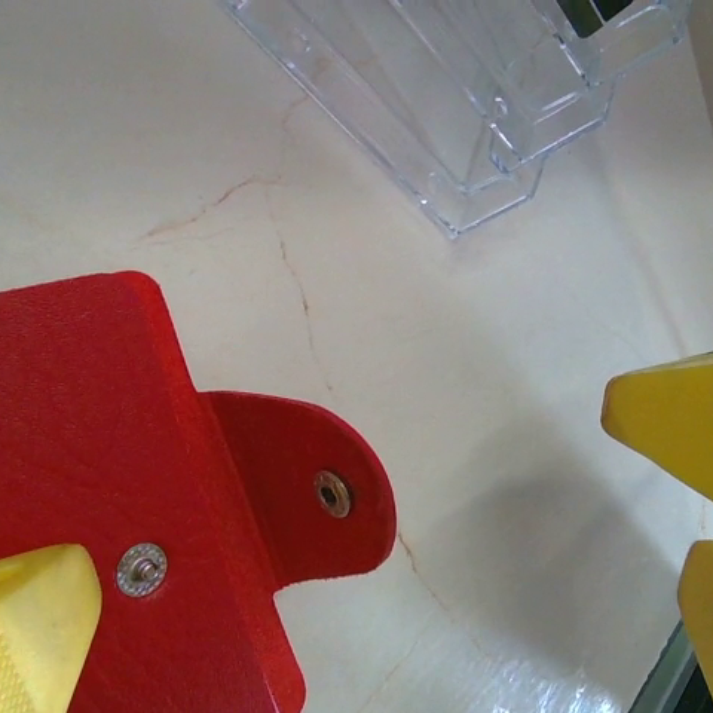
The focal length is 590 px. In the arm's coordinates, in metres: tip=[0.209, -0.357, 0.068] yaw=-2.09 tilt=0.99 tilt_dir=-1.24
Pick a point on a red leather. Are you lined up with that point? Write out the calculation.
Red leather: at (57, 424)
Going straight down, the gripper lands at: (267, 558)
Gap right in the picture ≈ -0.041 m
Gap up in the picture ≈ 0.024 m
Picture right, in the arm's axes = (cos(yaw), sin(yaw)) = (cos(-2.09), sin(-2.09)) = (-0.496, -0.868)
Picture up, in the arm's axes = (-sin(yaw), cos(yaw)) = (0.868, -0.496)
Move = gap right × picture right + gap up × picture up = -0.041 × (-0.496, -0.868) + 0.024 × (0.868, -0.496) = (0.041, 0.024) m
Goal = tip + move = (0.209, -0.357) + (0.041, 0.024) = (0.250, -0.333) m
Length of the move = √(0.041² + 0.024²) = 0.048 m
Lined up (within 0.02 m)? 0.048 ≥ 0.02, so no
